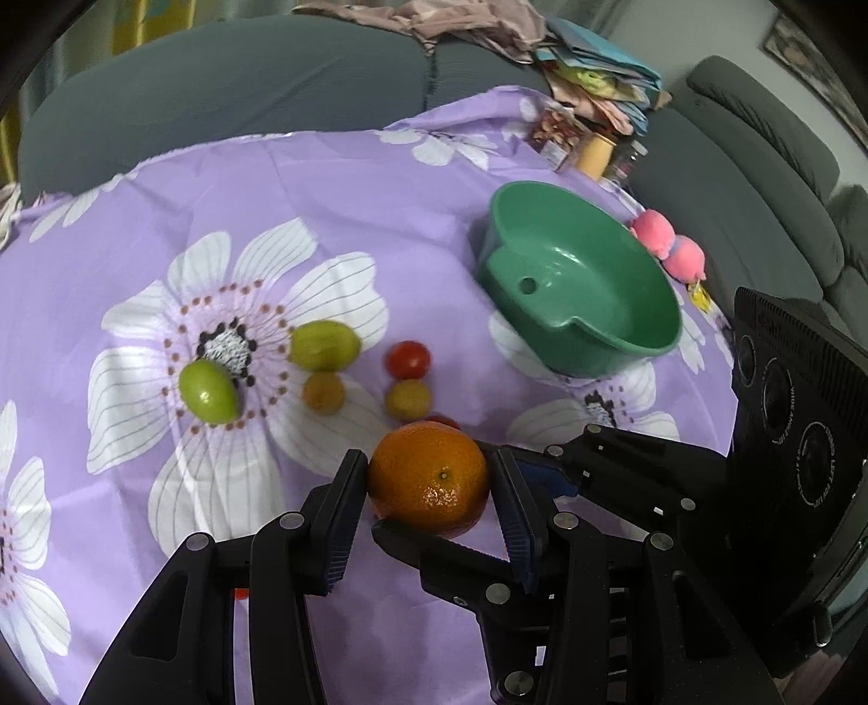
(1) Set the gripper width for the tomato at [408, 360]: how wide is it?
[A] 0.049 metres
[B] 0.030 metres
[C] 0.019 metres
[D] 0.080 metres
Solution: [B] 0.030 metres
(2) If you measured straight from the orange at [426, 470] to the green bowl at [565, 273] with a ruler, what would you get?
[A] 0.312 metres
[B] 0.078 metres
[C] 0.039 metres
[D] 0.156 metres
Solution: [A] 0.312 metres
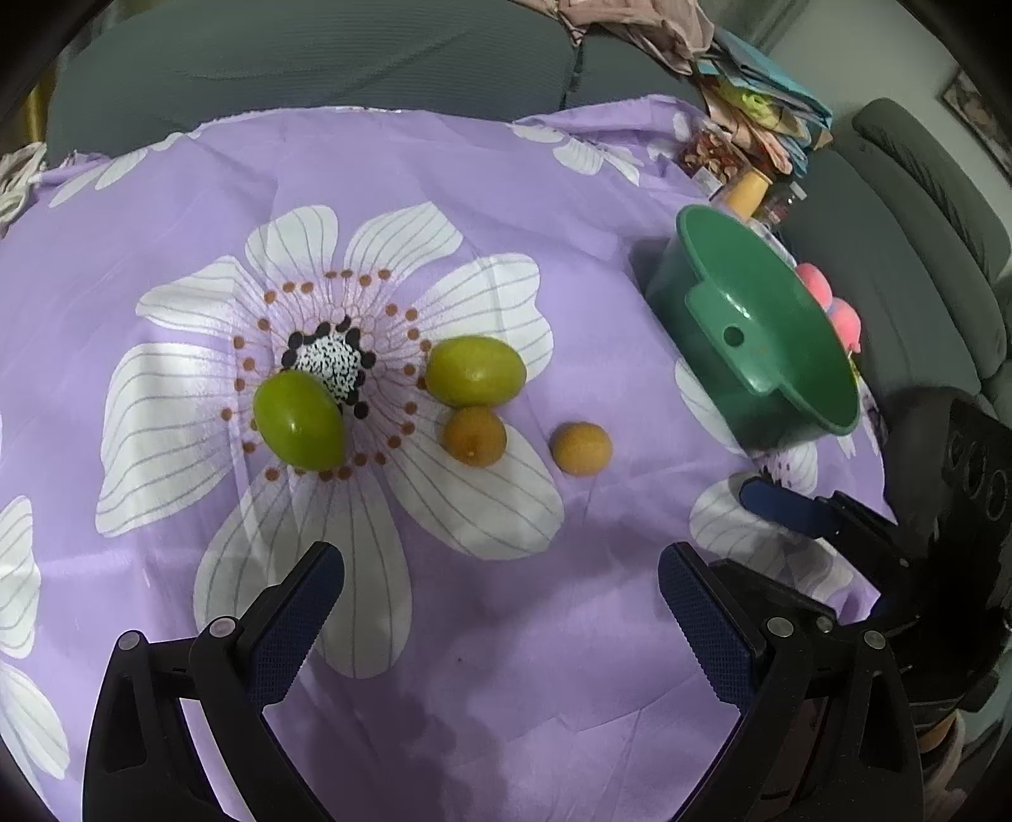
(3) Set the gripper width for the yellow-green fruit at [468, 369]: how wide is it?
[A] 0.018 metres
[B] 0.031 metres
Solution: [B] 0.031 metres
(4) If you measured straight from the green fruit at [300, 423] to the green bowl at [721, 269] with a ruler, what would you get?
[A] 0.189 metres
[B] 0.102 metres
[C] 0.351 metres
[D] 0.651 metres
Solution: [C] 0.351 metres
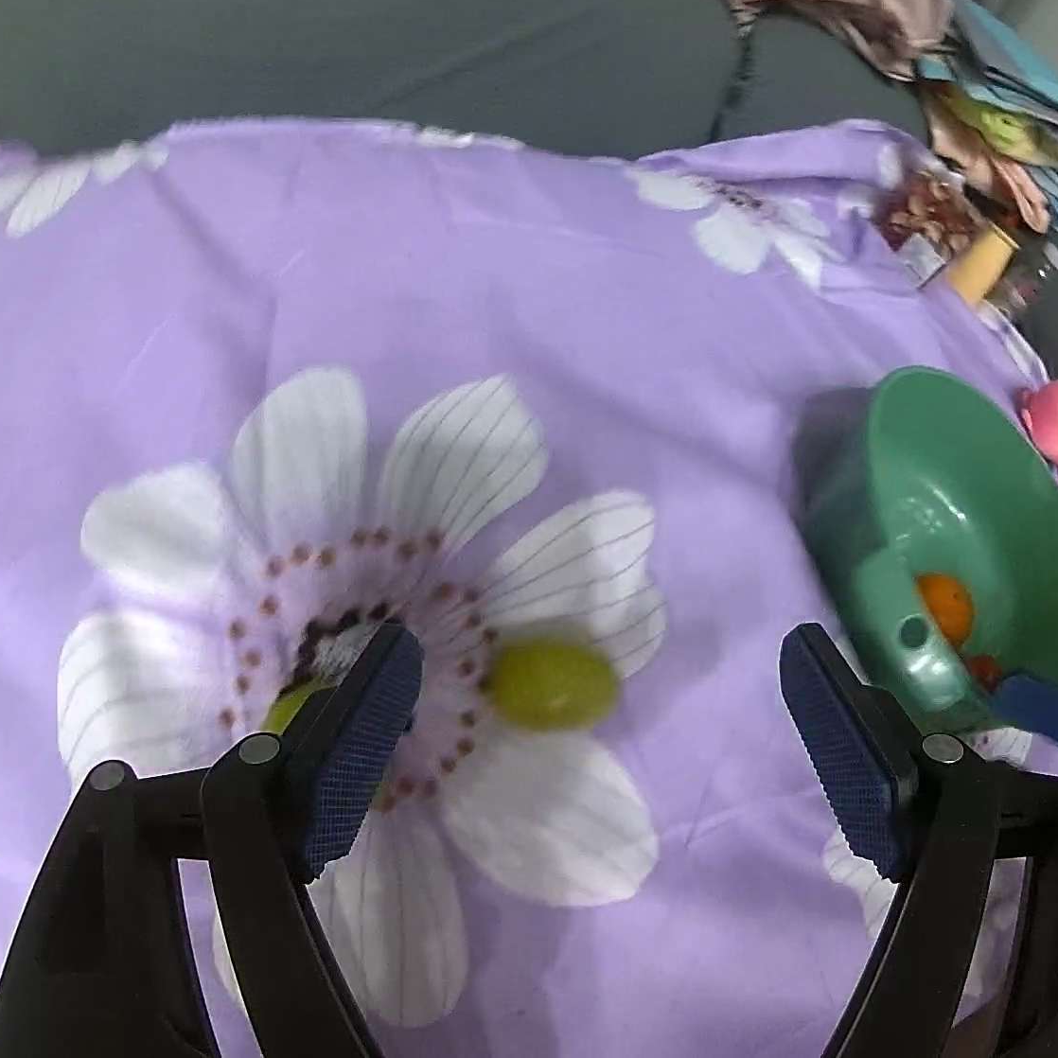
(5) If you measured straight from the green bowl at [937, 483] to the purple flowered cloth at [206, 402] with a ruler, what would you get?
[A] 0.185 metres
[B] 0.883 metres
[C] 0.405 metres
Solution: [C] 0.405 metres
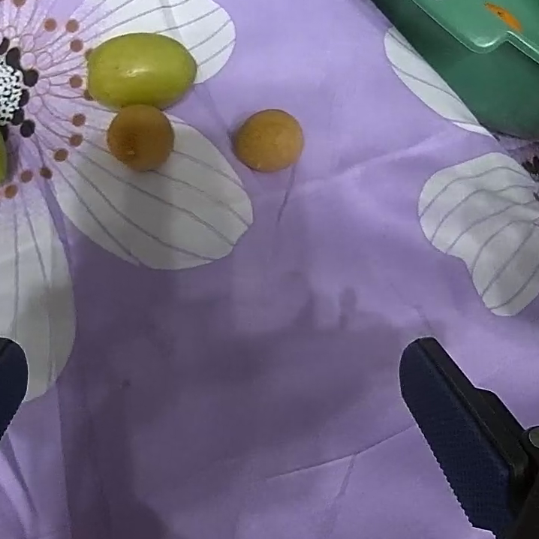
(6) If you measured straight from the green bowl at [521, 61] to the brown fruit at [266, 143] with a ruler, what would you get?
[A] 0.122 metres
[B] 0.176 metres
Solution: [A] 0.122 metres
